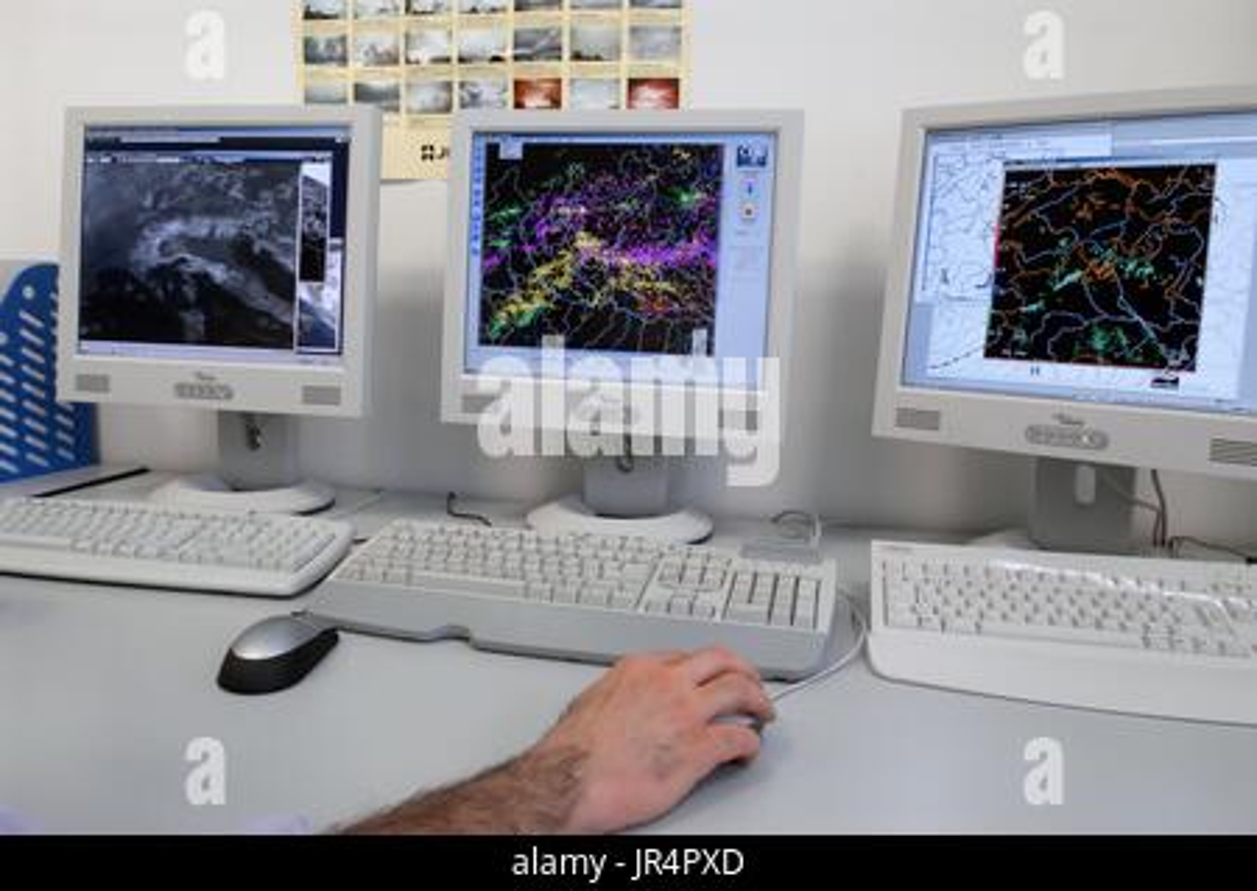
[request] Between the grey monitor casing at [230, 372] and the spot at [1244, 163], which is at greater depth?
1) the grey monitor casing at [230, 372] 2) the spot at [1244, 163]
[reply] 1
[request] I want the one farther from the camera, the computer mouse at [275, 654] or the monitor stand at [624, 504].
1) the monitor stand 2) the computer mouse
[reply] 1
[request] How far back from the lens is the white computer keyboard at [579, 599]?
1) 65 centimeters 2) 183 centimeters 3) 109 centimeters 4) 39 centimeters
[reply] 3
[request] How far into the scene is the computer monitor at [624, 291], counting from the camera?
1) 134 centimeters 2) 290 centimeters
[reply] 1
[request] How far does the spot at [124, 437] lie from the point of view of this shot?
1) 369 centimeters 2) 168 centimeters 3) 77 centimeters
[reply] 2
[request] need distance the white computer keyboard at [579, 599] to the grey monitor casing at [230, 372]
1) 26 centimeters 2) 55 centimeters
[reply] 2
